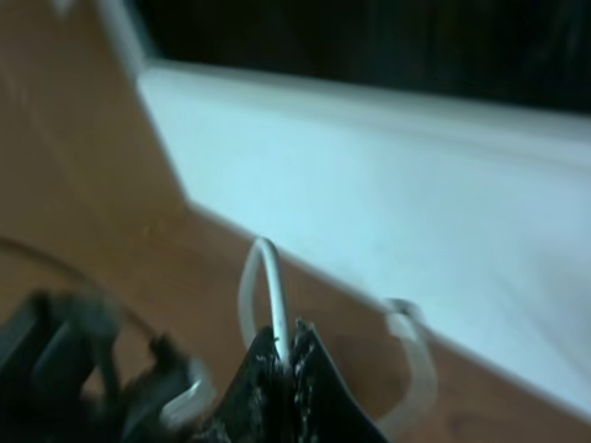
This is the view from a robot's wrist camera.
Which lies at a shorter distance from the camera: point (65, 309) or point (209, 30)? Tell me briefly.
Point (65, 309) is nearer the lens.

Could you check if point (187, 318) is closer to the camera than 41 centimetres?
No

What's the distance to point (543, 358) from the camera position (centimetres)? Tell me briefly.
I'd estimate 52.8 centimetres.

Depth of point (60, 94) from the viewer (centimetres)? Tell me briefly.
79.9 centimetres, roughly.

